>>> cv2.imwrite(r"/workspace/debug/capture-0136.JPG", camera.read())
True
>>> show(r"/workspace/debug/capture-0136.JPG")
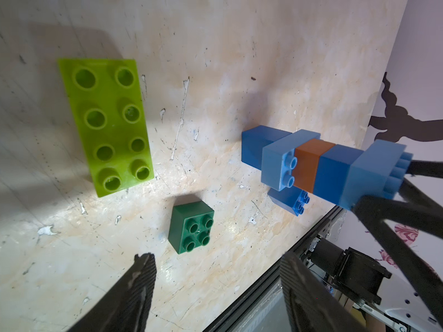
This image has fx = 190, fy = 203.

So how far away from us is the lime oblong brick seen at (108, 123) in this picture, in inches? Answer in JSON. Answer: {"value_in": 3.5}
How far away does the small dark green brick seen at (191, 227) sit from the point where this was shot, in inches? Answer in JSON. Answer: {"value_in": 6.0}
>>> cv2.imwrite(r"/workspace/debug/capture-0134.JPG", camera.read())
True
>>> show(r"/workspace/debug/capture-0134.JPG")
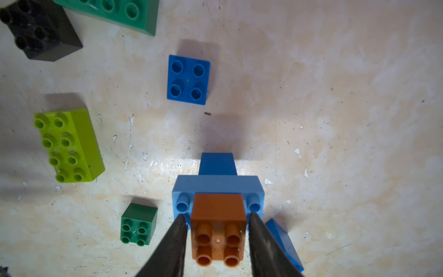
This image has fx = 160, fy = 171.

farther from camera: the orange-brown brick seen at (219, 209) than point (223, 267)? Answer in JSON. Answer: {"value": false}
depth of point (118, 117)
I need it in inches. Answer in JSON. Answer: {"value_in": 5.9}
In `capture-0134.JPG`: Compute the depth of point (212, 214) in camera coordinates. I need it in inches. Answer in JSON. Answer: {"value_in": 3.4}
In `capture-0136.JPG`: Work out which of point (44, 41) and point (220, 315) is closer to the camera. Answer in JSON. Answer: {"value": "point (44, 41)"}
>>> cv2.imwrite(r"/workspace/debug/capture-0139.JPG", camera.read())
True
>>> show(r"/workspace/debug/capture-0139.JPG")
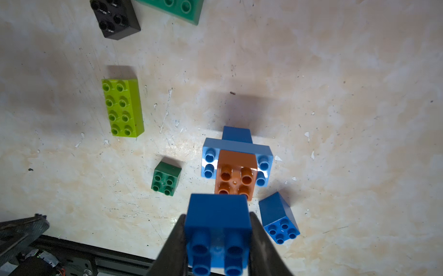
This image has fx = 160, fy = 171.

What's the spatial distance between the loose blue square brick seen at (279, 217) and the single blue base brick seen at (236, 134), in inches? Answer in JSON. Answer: {"value_in": 4.1}
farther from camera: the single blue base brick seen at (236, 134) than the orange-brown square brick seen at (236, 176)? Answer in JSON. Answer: {"value": true}
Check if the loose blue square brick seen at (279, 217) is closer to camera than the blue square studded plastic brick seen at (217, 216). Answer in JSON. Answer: {"value": false}
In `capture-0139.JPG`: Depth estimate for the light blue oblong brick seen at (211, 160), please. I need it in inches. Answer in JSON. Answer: {"value_in": 5.9}
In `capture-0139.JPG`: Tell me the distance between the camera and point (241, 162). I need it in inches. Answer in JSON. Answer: {"value_in": 5.3}
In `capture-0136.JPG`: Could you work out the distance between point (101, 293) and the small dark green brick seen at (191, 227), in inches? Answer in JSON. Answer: {"value_in": 3.1}
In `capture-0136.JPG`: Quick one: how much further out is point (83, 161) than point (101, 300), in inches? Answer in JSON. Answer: {"value_in": 1.5}
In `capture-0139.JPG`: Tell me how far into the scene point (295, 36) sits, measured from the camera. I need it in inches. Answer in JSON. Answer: {"value_in": 6.3}
